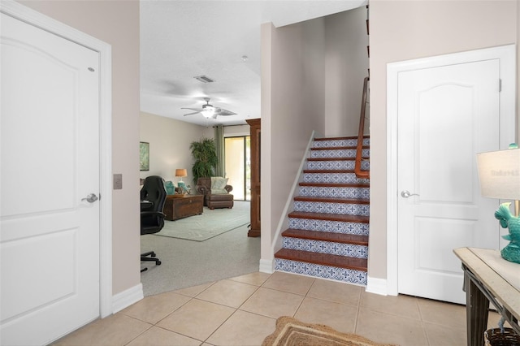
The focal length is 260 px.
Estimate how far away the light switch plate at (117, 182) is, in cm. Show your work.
Endpoints: (117, 173), (117, 189)
Real size ≈ 13.8 cm
Apparent size = 189 − 173 = 16 px
Depth = focal length × real size / apparent size = 260 × 13.8 / 16 = 224.2 cm
